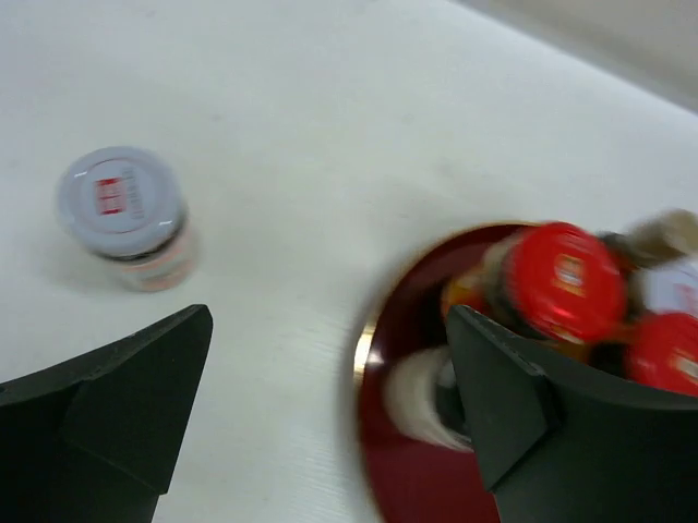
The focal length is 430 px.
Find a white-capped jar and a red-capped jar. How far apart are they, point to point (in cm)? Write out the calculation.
White-capped jar: at (122, 206), depth ≈ 22.6 cm
Red-capped jar: at (553, 283), depth ≈ 21.8 cm
Difference across the image ≈ 23.0 cm
Depth difference = 22.6 − 21.8 = 0.8 cm
Total distance = √(difference across the image² + depth difference²) = √(23.0² + 0.8²) = 23.0 cm
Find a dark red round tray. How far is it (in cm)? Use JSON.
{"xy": [422, 482], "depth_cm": 30.8}
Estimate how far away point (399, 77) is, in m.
0.41
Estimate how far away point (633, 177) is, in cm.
44.5
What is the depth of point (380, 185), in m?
0.37
